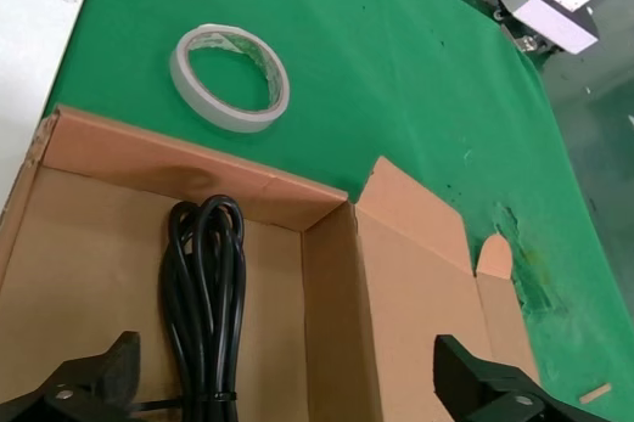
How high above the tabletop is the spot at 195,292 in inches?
1.0 inches
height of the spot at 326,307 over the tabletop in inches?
0.7 inches
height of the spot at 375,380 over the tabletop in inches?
1.8 inches
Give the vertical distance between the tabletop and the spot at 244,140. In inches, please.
0.0 inches
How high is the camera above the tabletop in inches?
9.8 inches
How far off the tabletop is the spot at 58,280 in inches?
0.0 inches
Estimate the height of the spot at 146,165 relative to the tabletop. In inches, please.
1.1 inches
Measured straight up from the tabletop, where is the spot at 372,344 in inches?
1.8 inches
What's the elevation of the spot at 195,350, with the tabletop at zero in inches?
0.9 inches
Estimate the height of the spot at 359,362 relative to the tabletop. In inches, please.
1.5 inches
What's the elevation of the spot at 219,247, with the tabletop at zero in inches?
1.2 inches
